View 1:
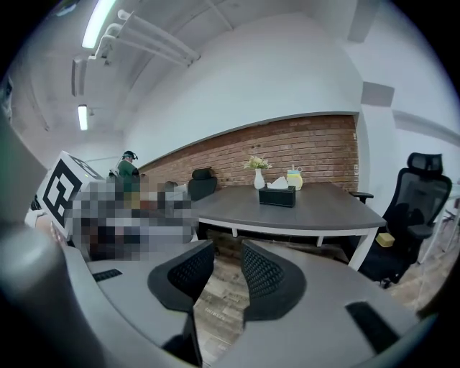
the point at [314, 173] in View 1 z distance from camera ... 0.93 m
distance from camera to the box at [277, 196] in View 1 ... 0.59 m
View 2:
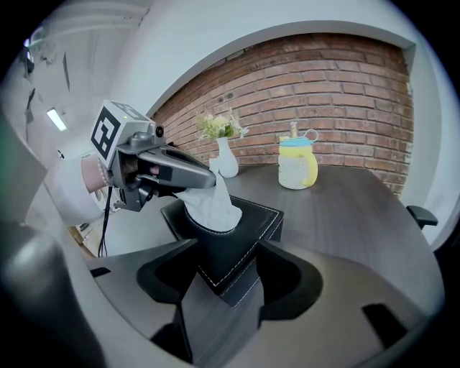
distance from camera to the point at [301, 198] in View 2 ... 0.29 m
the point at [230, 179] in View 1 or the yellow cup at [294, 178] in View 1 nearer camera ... the yellow cup at [294, 178] in View 1
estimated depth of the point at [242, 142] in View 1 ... 1.21 m
